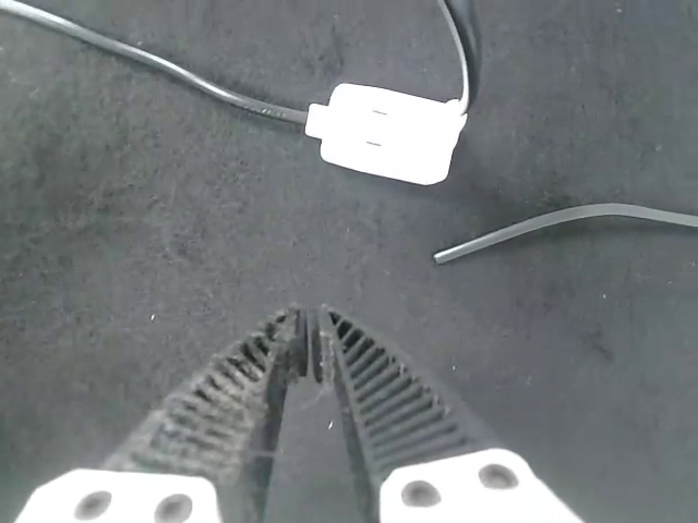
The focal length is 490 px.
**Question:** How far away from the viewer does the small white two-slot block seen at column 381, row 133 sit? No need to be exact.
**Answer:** around 19 cm

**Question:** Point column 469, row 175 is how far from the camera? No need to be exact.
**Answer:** around 21 cm

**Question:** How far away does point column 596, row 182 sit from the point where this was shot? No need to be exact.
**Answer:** around 21 cm

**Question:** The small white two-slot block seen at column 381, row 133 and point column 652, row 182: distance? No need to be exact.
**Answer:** around 12 cm

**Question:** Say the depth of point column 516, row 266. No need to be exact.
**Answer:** around 21 cm

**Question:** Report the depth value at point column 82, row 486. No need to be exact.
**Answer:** around 7 cm

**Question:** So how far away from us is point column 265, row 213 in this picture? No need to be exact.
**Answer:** around 20 cm

